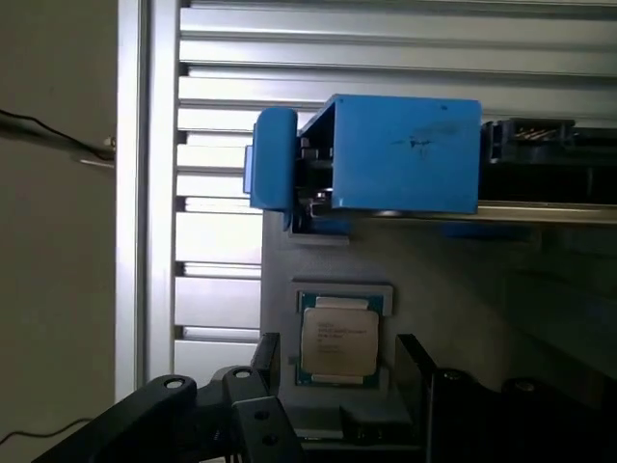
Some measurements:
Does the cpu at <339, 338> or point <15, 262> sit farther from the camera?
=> Point <15, 262>.
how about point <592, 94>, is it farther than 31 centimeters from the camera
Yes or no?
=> No.
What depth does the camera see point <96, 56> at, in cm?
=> Roughly 101.8 centimeters.
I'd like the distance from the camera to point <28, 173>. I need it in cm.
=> Roughly 104.4 centimeters.
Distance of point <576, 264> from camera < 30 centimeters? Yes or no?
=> Yes.
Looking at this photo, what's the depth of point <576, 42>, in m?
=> Roughly 0.220 meters.
